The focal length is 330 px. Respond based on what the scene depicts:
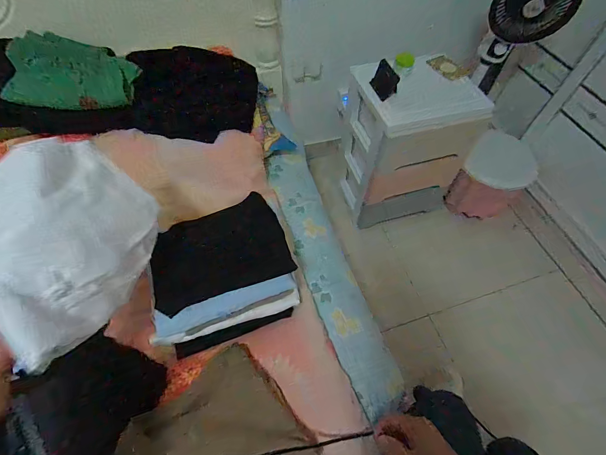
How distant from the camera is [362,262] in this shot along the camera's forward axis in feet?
4.447

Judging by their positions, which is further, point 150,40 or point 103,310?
point 150,40

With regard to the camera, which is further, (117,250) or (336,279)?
(336,279)

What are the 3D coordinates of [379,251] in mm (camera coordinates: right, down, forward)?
(307, 94, 1292)

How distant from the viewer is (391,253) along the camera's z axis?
4.101 ft

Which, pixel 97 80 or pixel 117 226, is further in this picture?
pixel 97 80

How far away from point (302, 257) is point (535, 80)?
3.807 ft

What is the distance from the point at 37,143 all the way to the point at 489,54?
4.023ft

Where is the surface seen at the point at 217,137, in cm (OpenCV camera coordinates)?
(-19.7, -20.8, 76.0)

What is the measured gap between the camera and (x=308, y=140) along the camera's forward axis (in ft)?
4.215

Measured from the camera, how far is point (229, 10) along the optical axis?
909 mm

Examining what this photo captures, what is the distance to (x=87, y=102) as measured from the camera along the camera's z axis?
29.54 inches

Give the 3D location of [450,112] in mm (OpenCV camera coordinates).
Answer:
(497, -387, 1061)

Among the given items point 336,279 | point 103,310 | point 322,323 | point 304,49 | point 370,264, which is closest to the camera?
point 103,310

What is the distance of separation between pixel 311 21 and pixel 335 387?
1.102 metres

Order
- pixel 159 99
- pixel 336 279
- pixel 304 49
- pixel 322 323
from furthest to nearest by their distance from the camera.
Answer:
pixel 304 49, pixel 159 99, pixel 336 279, pixel 322 323

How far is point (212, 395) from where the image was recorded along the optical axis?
0.527 metres

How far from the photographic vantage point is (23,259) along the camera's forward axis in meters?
0.365

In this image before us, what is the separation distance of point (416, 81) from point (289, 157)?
55.8 cm

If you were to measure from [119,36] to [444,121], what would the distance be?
101.4cm

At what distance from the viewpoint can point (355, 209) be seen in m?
1.266

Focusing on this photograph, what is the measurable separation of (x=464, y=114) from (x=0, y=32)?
4.135 feet

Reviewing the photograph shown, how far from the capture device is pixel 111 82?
2.482ft
